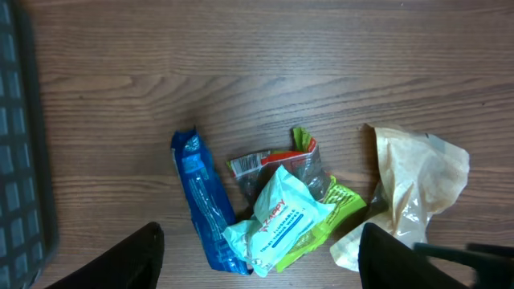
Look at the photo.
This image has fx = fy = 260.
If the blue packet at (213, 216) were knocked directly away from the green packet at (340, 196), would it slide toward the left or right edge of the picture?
left

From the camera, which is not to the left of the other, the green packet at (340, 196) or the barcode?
the green packet

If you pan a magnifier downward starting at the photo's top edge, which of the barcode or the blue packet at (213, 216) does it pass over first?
the barcode

